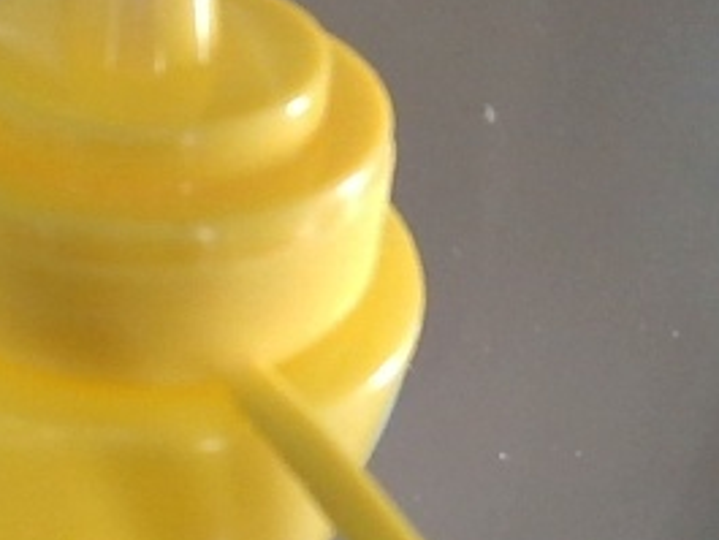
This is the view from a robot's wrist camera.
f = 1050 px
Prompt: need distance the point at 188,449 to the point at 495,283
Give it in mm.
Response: 199 mm

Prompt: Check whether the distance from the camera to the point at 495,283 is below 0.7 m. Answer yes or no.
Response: yes

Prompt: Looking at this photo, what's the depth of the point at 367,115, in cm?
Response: 24.0 cm

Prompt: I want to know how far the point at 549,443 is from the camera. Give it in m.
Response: 0.391 m

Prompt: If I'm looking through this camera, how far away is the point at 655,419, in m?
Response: 0.411 m

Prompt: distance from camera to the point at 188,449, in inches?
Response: 5.3 in

